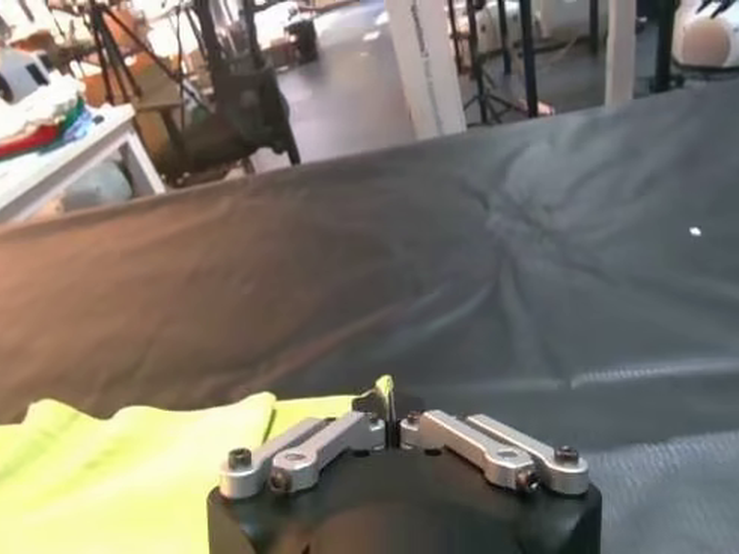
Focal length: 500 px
1. Check whether the distance from the camera to pixel x=661, y=145 exceeds 28 cm. True or false?
True.
2. Is pixel x=340, y=351 nearer to the camera than pixel x=121, y=92, or the other way round? Answer in a sentence.
Of pixel x=340, y=351 and pixel x=121, y=92, the one nearer the lens is pixel x=340, y=351.
3. Say how far pixel x=691, y=155 is from pixel x=661, y=145. Answer in a sentence.
A straight line from pixel x=691, y=155 to pixel x=661, y=145 would be 2.6 cm long.
4. Could you work out the distance between pixel x=121, y=92 and pixel x=128, y=328? Answer in a sentence.
Pixel x=121, y=92 and pixel x=128, y=328 are 281.1 cm apart.
5. Pixel x=691, y=155 vs pixel x=569, y=297: is the first one nearer the camera? True or false?
False.
